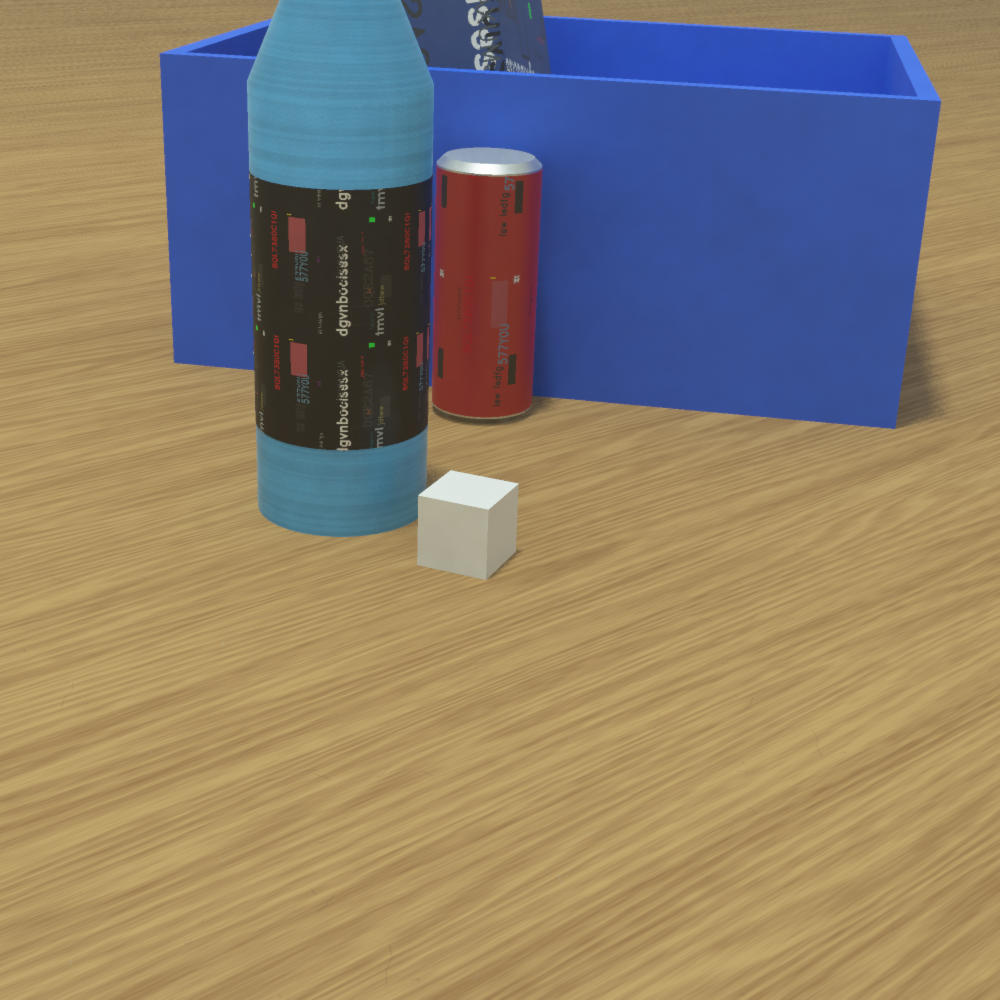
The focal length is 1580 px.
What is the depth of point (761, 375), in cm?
83.5
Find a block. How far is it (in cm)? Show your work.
Location: (467, 524)
Edges: (464, 574), (469, 474)
Size in the image = sqrt((469 - 464)**2 + (574 - 474)**2) = 100 px
True size ~ 4.3 cm
Distance = focal length * true size / size in the image = 1580 * 4.3 / 100 = 67.9 cm
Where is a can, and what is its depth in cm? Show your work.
Location: (485, 283)
Edges: (483, 423), (489, 148)
Size in the image = sqrt((489 - 483)**2 + (423 - 148)**2) = 275 px
True size ~ 13.9 cm
Distance = focal length * true size / size in the image = 1580 * 13.9 / 275 = 79.9 cm
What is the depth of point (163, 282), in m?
1.05
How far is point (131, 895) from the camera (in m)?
0.45
